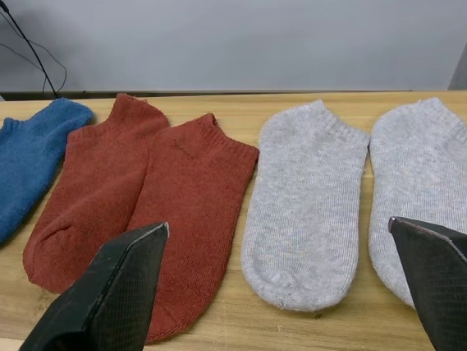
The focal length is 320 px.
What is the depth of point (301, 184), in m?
0.255
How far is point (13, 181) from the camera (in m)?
0.289
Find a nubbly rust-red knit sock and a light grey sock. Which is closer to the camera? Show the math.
Nubbly rust-red knit sock: at (90, 205), depth ≈ 25.1 cm
Light grey sock: at (299, 238), depth ≈ 22.6 cm
Comparison: 22.6 < 25.1
Closer: light grey sock
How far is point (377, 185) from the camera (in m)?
0.243
